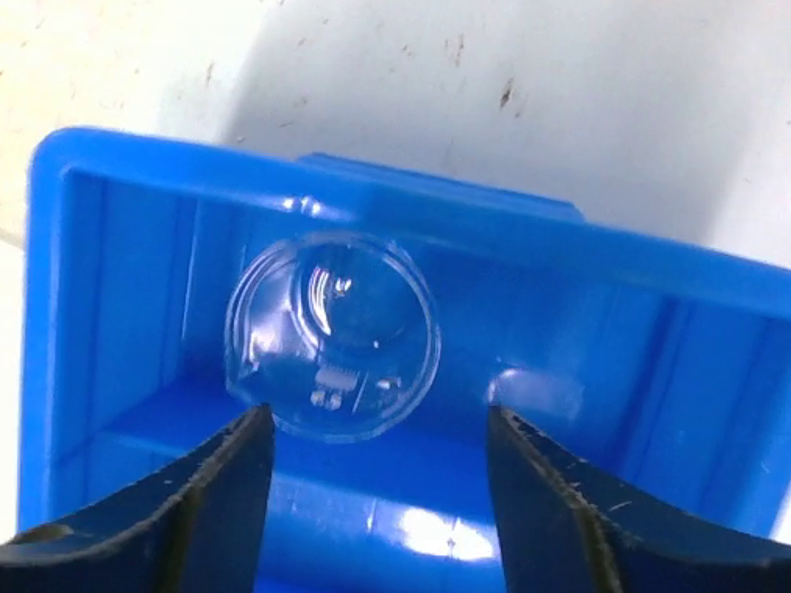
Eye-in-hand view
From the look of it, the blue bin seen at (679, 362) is 205 millimetres from the camera.
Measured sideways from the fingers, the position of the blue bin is 101 millimetres right.
